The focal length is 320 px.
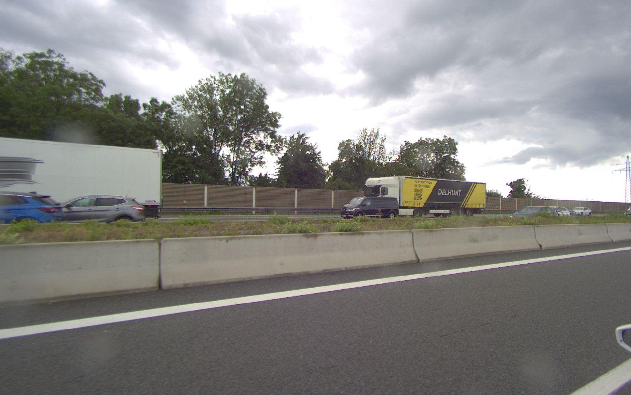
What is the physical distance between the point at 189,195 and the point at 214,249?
27.6m

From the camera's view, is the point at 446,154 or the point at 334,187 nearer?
the point at 334,187

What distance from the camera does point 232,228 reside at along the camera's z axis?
7.83 metres

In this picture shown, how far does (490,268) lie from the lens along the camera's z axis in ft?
24.7

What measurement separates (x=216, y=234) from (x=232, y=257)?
0.51 meters

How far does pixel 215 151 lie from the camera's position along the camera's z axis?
37450mm

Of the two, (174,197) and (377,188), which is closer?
(174,197)

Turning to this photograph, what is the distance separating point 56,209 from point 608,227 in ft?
72.6

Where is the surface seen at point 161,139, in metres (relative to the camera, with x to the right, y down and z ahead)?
(-17.26, -6.41, 35.82)

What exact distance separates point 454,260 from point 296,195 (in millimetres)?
29727

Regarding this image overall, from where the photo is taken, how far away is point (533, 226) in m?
11.6

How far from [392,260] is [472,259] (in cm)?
234

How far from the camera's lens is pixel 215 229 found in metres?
7.55

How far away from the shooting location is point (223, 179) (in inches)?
1410

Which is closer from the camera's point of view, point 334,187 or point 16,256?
point 16,256

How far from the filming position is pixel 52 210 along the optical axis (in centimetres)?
1023

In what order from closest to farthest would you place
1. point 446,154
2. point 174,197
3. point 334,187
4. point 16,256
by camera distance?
point 16,256, point 174,197, point 334,187, point 446,154

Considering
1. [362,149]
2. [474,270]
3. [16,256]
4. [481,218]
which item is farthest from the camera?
[362,149]

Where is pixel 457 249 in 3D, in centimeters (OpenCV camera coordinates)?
(400, 137, 927)

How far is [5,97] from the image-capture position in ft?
104

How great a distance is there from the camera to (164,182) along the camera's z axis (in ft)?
58.3

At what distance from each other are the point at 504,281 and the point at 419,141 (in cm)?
5442

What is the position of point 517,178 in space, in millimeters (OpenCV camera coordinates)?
(42314, -4420, 68472)
